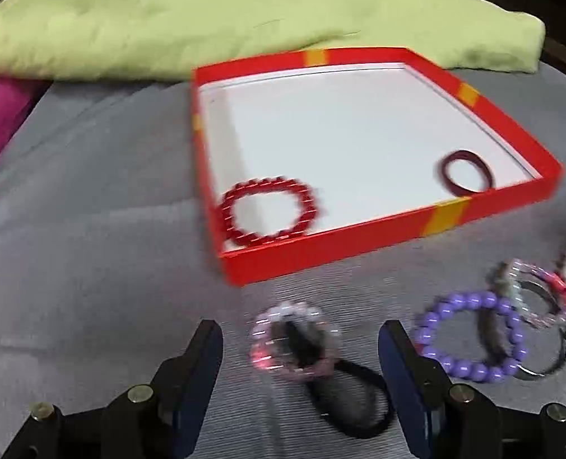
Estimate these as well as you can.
How far from the camera would you say the shallow red box located at (494, 203) is?

0.195 m.

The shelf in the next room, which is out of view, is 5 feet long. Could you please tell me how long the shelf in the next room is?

5 feet long

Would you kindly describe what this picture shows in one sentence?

A shallow box with a red and yellow rim sits on a grey fabric surface, with beaded loops and dark bands in and around it, and dark gripper fingers at the bottom edge.

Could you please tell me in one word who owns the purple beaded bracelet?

Unknown

Relative to the camera, is the spot at (93, 198) farther off than the grey bed cover located at (74, 304)?

Yes.

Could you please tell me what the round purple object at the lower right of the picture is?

It is a loop of purple beads, like a bracelet.

What's the camera's distance to the green pillow located at (242, 23)?

0.347 m.

